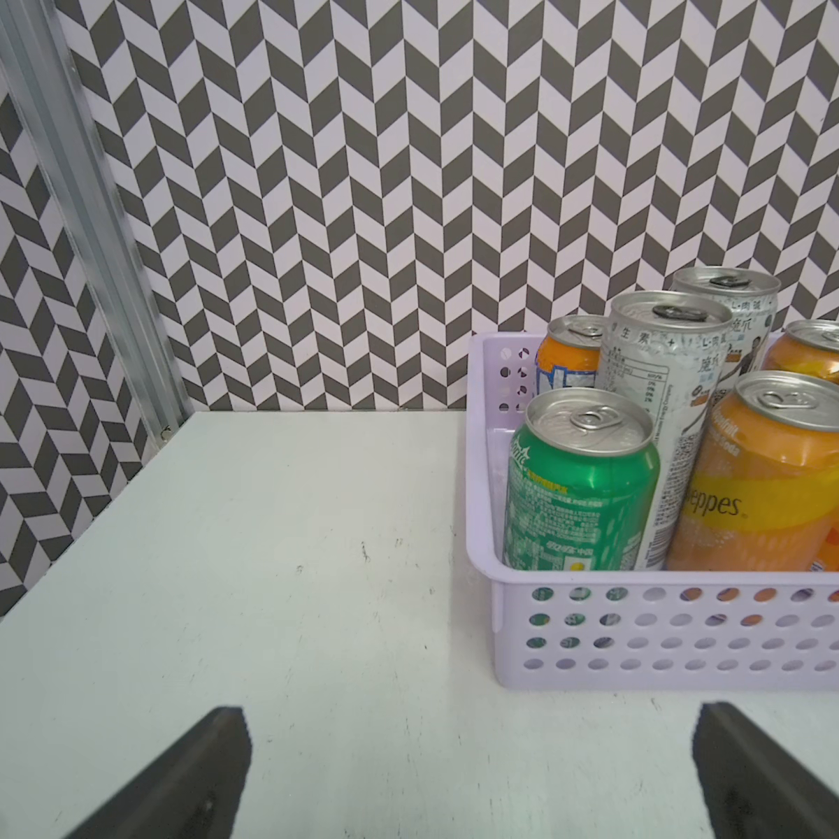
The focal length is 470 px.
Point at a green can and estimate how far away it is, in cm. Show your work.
Pixel: (583, 452)
Opposite edges: (508, 475), (654, 485)
Size in the image = √((654 − 508)² + (485 − 475)²) = 146 px
Real size ≈ 6.3 cm
Depth = focal length × real size / size in the image = 470 × 6.3 / 146 = 20.3 cm
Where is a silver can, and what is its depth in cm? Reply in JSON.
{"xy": [667, 342], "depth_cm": 22.4}
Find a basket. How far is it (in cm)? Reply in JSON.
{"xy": [606, 630], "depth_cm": 21.1}
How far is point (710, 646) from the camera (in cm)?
22.3
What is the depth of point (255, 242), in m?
0.409
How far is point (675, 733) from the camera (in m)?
0.219
